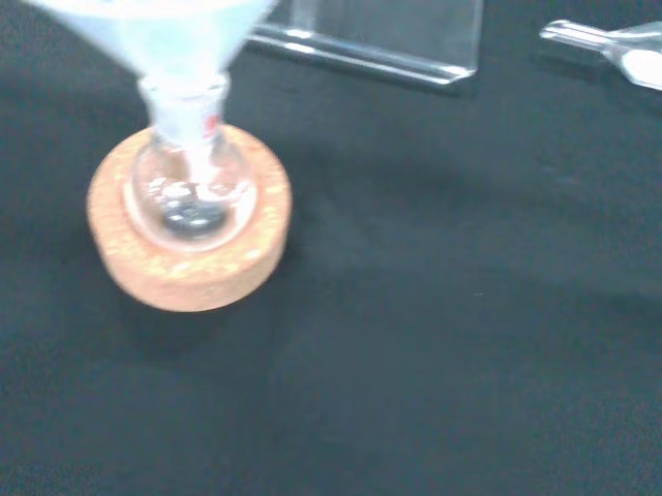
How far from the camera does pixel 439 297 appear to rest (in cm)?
28.4

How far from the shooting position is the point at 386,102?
13.11 inches

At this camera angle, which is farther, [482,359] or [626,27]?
[626,27]

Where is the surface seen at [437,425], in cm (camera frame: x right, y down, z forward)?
(4.2, 7.1, 25.6)

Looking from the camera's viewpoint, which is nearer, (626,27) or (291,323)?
(291,323)

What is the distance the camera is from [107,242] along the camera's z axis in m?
0.242

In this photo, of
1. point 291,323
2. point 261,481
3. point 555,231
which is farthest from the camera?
point 555,231

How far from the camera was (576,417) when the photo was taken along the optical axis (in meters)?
0.267

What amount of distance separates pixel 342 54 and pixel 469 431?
8.08 inches

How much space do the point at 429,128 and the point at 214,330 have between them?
0.154 meters

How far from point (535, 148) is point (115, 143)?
8.30 inches

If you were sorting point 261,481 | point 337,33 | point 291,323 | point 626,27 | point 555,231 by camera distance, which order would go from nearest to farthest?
point 261,481, point 291,323, point 555,231, point 337,33, point 626,27

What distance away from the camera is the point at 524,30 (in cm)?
37.5

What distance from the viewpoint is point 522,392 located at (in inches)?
10.56

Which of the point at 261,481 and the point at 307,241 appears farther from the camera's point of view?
the point at 307,241

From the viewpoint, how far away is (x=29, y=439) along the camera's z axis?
23.1cm

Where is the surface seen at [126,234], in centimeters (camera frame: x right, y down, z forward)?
(-7.9, -0.6, 24.3)

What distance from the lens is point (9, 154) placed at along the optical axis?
11.18 inches

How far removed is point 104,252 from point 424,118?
0.175 m

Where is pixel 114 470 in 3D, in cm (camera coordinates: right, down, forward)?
(-7.9, 8.0, 23.1)

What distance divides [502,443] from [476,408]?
0.017 m

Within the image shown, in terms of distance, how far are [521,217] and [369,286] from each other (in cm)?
8.8

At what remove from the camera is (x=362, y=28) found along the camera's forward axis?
0.353 meters
